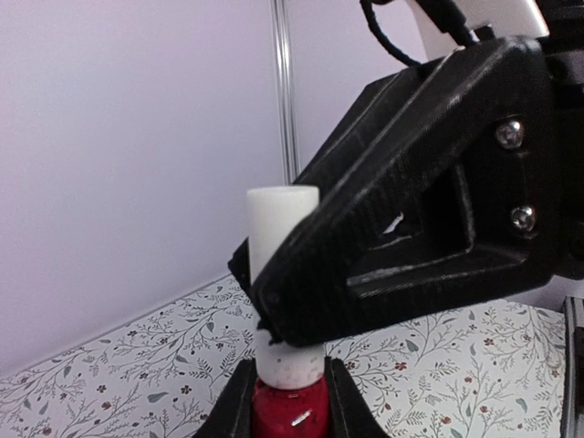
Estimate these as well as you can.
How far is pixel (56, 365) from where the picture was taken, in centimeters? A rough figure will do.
approximately 40 centimeters
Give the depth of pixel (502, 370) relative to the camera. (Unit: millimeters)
approximately 344 millimeters
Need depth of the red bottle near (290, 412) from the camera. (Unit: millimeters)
approximately 62 millimeters
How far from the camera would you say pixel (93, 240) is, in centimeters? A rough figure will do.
approximately 50 centimeters
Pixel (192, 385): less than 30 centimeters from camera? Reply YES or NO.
NO
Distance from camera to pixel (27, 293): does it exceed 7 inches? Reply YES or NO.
YES
